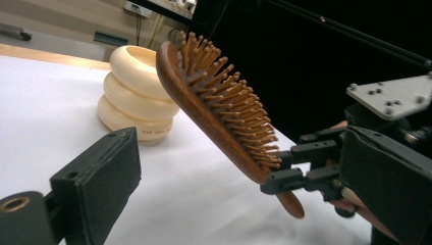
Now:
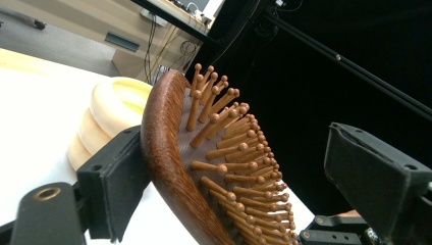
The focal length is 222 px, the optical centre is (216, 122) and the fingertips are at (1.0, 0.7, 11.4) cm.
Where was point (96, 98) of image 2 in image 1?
[115, 62]
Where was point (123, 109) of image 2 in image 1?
[141, 66]
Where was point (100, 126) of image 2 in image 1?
[124, 84]
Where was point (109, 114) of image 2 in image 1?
[130, 72]
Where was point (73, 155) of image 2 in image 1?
[104, 114]
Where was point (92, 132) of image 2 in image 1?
[117, 90]
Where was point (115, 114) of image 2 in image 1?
[135, 70]
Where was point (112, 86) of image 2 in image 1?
[126, 50]
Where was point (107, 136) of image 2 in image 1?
[132, 91]
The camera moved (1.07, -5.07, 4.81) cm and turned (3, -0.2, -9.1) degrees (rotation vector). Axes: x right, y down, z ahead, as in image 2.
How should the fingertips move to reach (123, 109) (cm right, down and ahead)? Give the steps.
In image 1: (141, 66)
Lens distortion: small
With the camera's turn undone = (141, 66) rotated by (-3, 0.2, 9.1) degrees = (152, 67)
Shift in y = 67 − 109 = -42 px
Pixels from centre = 67 − 122 = -55 px
Depth = (focal length × move down − pixels from centre × move ahead) ÷ shift = (222 × (-5.07) − (-55) × 4.81) ÷ (-42) = (-1125.54 − (-264.55)) ÷ (-42) = -860.99 ÷ (-42) = 20.5 cm
Right of the camera = (x − centre x) × depth ÷ focal length = (123 − 216) × 20.5 ÷ 222 = -8.6 cm
Down from the camera = (y − centre y) × depth ÷ focal length = (109 − 122) × 20.5 ÷ 222 = -1.2 cm
From the fingertips = (right, down, depth) − fingertips = (-8.6, -1.2, 20.5) − (1.0, 0.7, 11.4) = (-9.6, -1.9, 9.1) cm
Between the fingers? no
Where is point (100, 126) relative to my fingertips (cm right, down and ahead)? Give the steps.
In image 1: (124, 84)
Lens distortion: small
With the camera's turn undone = (124, 84) rotated by (-3, 0.2, 9.1) degrees = (132, 82)
Shift in y = 82 − 126 = -44 px
Pixels from centre = 82 − 122 = -40 px
Depth = (focal length × move down − pixels from centre × move ahead) ÷ shift = (222 × (-5.07) − (-40) × 4.81) ÷ (-44) = (-1125.54 − (-192.4)) ÷ (-44) = -933.14 ÷ (-44) = 21.2 cm
Right of the camera = (x − centre x) × depth ÷ focal length = (100 − 216) × 21.2 ÷ 222 = -11.1 cm
Down from the camera = (y − centre y) × depth ÷ focal length = (126 − 122) × 21.2 ÷ 222 = 0.4 cm
From the fingertips = (right, down, depth) − fingertips = (-11.1, 0.4, 21.2) − (1.0, 0.7, 11.4) = (-12.1, -0.3, 9.8) cm
Between the fingers? no
